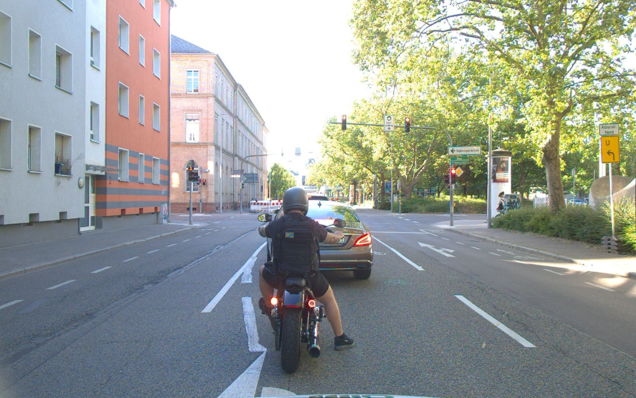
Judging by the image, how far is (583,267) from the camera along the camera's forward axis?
12.7m

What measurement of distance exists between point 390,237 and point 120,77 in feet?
44.0

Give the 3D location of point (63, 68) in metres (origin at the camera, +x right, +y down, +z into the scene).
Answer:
(-9.05, -4.23, 18.66)

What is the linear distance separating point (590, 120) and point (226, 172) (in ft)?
130

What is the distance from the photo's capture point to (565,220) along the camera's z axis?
18815 mm

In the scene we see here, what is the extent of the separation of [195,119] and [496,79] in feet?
98.8

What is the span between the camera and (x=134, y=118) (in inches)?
996

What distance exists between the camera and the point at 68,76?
1867 cm

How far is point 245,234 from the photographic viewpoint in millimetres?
22609

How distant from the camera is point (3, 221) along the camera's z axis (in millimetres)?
14604

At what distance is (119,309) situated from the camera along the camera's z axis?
7.57 m

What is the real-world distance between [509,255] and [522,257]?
0.51 meters

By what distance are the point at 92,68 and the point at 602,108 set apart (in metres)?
20.0

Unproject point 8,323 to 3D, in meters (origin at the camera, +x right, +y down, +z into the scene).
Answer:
(-3.99, 1.55, 6.79)

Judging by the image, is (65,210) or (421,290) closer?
(421,290)

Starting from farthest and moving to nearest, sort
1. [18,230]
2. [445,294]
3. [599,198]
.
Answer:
[599,198]
[18,230]
[445,294]

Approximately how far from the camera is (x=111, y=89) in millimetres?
22240

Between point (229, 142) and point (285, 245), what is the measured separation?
176 feet

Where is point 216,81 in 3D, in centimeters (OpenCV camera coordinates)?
(-982, -1001, 4920)

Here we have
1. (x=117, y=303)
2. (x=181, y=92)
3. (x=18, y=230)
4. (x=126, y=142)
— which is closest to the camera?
(x=117, y=303)

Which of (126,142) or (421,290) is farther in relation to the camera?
(126,142)

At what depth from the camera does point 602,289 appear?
9.54 metres

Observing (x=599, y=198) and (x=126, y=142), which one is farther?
(x=126, y=142)
